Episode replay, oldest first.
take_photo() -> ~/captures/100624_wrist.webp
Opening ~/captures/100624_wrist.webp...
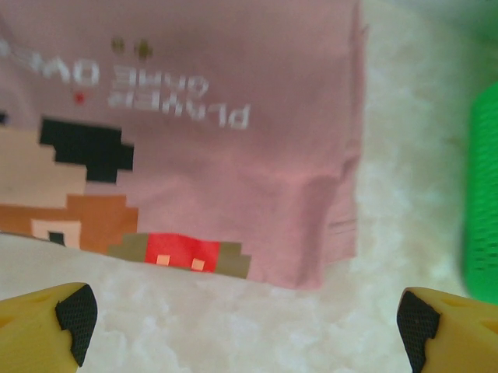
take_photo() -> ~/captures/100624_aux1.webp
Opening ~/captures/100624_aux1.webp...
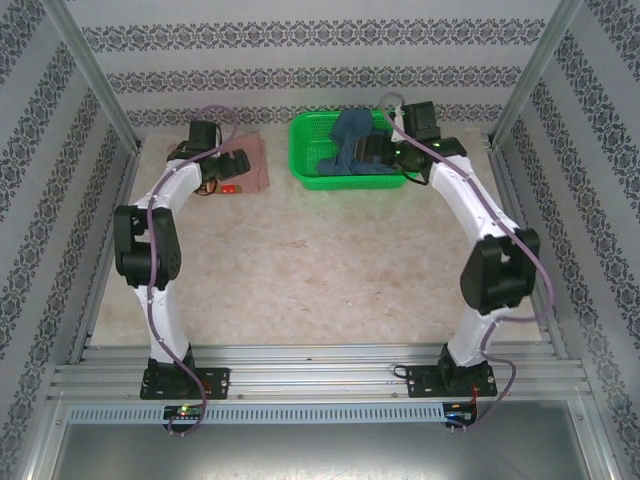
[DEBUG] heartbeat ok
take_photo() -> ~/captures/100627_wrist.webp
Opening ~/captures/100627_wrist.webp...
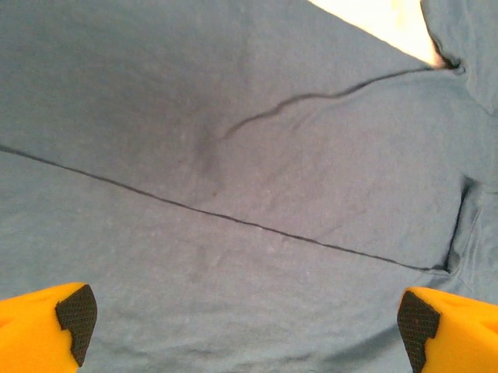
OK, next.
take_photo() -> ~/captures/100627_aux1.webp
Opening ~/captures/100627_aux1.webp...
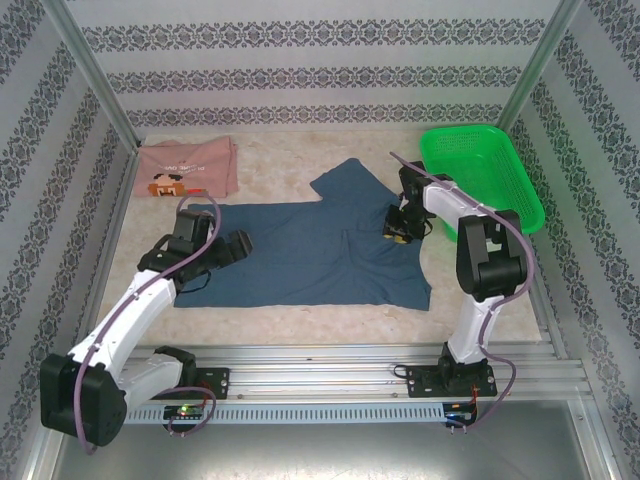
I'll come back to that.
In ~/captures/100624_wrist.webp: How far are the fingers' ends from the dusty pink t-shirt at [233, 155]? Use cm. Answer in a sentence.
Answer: Distance from the claw tips to the dusty pink t-shirt at [233, 155] is estimated at 10.9 cm.
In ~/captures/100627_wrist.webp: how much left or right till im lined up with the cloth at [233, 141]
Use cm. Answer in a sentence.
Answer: Laterally, the cloth at [233, 141] lies away from the gripper tips by 0.9 cm left.
